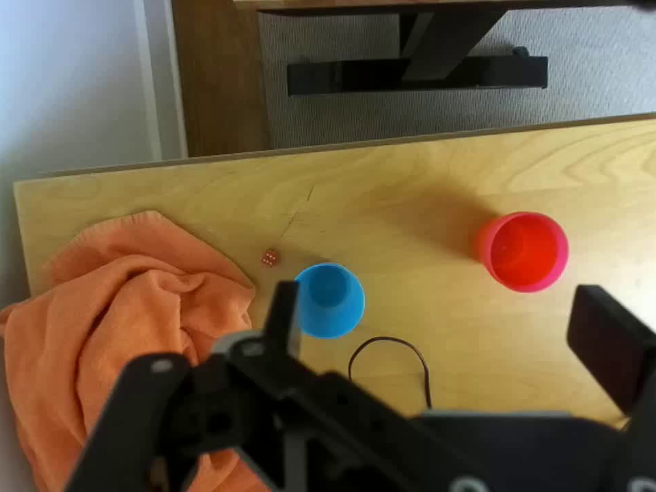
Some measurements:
I'm trying to tell which is farther from the camera, the spot at pixel (136, 126) or the spot at pixel (496, 35). The spot at pixel (496, 35).
I'm trying to tell which is farther from the camera, the spot at pixel (501, 42) or the spot at pixel (42, 243). The spot at pixel (501, 42).
I'm trying to tell which is farther from the camera, the spot at pixel (192, 398) or the spot at pixel (268, 142). The spot at pixel (268, 142).
